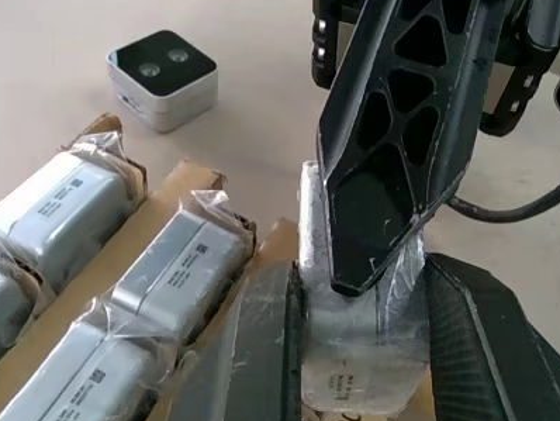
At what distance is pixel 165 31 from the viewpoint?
280 millimetres

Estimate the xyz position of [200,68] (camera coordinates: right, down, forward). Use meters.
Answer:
(-0.037, -0.067, 0.268)

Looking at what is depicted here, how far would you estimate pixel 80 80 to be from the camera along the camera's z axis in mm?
271

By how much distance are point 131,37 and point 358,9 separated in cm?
20.0

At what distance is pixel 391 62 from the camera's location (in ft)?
0.318

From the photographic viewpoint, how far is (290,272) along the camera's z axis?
3.57 inches

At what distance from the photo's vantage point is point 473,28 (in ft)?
0.336

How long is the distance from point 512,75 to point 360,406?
0.086 meters

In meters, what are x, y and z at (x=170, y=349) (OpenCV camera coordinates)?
(-0.030, 0.039, 0.153)

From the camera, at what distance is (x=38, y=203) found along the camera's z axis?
0.176m

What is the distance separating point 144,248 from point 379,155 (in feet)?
0.356

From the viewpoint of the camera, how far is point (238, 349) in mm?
70

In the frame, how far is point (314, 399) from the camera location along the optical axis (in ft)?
0.346

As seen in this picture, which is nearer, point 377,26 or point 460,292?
point 460,292

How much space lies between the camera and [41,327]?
0.536ft

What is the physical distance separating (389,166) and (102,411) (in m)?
0.095

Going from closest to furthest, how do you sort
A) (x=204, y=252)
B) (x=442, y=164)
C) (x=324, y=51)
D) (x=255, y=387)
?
(x=255, y=387), (x=442, y=164), (x=324, y=51), (x=204, y=252)

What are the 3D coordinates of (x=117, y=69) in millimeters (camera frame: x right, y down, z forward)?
(-74, -65, 261)

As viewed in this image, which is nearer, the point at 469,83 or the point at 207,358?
the point at 207,358

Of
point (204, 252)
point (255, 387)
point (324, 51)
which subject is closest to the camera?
point (255, 387)

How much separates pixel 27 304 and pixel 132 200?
0.165 ft

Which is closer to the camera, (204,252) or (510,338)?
(510,338)
